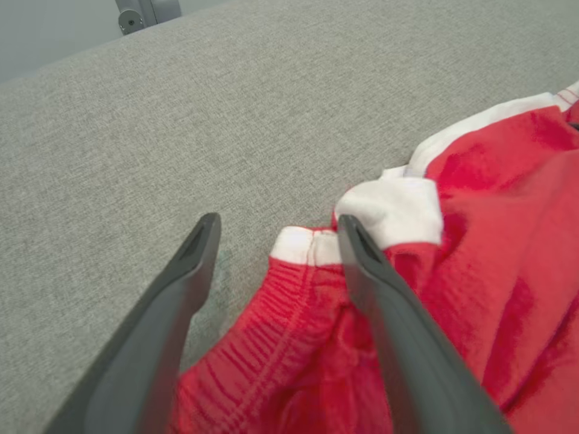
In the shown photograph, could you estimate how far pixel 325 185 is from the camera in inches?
6.01

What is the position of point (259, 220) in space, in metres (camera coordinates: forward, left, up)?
(0.140, 0.015, -0.002)

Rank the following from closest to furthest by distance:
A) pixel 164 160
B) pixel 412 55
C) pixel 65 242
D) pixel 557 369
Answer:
pixel 557 369 < pixel 65 242 < pixel 164 160 < pixel 412 55

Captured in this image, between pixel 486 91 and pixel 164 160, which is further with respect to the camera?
pixel 486 91

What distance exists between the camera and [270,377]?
9.7 cm

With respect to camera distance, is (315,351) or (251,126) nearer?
(315,351)

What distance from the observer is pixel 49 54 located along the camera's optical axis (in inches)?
15.45

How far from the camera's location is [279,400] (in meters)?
0.098

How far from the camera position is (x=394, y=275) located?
82 millimetres

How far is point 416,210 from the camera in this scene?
0.352 ft

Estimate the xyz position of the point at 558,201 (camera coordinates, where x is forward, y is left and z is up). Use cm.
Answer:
(12.1, -10.7, 0.6)

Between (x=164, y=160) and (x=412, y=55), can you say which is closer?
(x=164, y=160)

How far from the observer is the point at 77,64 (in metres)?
0.196

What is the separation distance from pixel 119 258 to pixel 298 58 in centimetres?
16.9

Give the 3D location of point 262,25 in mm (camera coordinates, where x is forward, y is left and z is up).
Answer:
(221, 21, 149)

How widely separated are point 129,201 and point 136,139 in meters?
0.040

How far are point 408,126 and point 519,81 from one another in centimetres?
10.8

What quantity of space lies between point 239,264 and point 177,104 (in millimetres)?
108

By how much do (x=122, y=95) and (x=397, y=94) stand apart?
174mm

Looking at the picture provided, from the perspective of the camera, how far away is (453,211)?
0.114m

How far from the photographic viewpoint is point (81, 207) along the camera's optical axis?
0.135 m

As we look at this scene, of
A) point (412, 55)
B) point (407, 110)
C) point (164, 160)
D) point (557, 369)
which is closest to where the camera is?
point (557, 369)

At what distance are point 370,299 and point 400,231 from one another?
3.3cm
